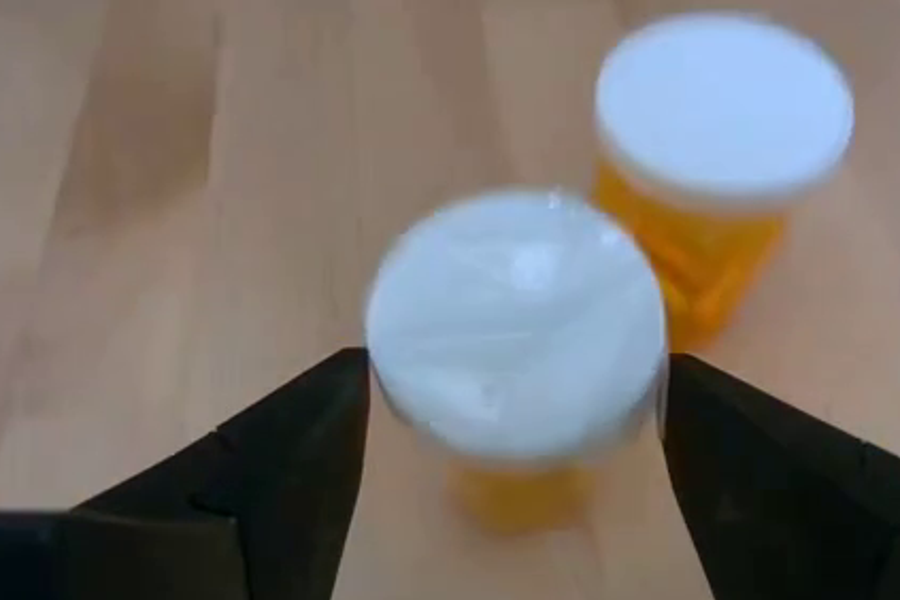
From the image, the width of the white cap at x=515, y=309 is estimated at 0.04 metres.
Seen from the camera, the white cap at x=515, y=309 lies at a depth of 0.10 metres.
